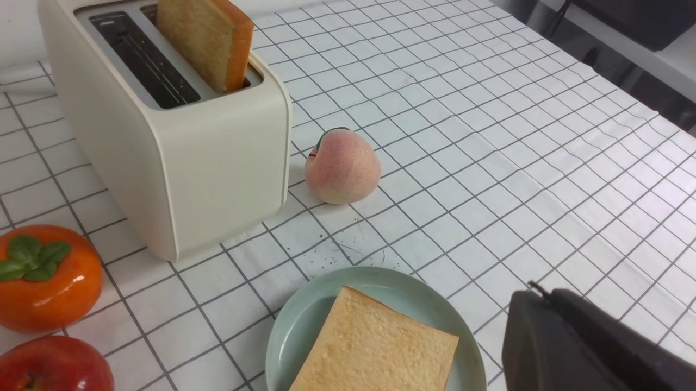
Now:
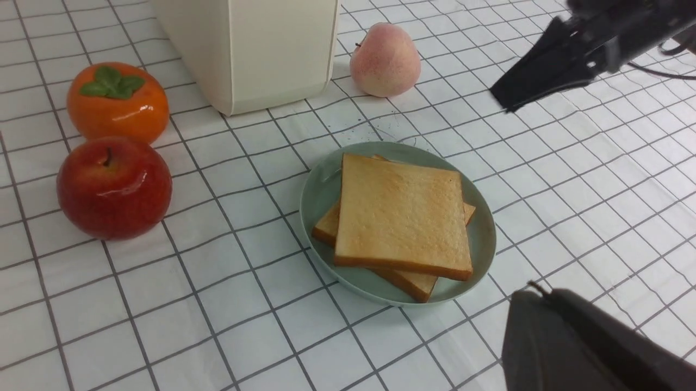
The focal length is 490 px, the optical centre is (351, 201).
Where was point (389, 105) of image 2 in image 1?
[351, 210]
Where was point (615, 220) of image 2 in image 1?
hidden
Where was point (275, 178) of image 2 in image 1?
[233, 331]
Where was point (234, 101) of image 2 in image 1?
[178, 251]
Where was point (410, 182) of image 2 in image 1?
[387, 327]
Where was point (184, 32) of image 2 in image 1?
[113, 173]
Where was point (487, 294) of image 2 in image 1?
out of view
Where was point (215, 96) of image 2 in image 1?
[156, 245]
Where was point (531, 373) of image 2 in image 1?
on the gripper
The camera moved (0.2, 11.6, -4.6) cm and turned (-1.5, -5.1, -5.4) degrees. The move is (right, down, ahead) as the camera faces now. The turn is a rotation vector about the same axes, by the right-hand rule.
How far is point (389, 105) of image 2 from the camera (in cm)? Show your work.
Match in image 1: (351, 210)
Lens distortion: small
With the camera's turn undone = (351, 210) rotated by (1.5, 5.1, 5.4) degrees = (394, 199)
Disparity in y = 199 − 105 = 94 px
Pixels from centre = 199 − 201 = -2 px
Depth = (focal length × move down − pixels from centre × move ahead) ÷ disparity = (490 × 11.6 − (-2) × (-4.6)) ÷ 94 = (5684 − 9.2) ÷ 94 = 5674.8 ÷ 94 = 60.4 cm
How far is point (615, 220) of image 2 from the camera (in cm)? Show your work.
Match in image 1: hidden, so can't triangulate
Depth by eye ≈ 54.7 cm
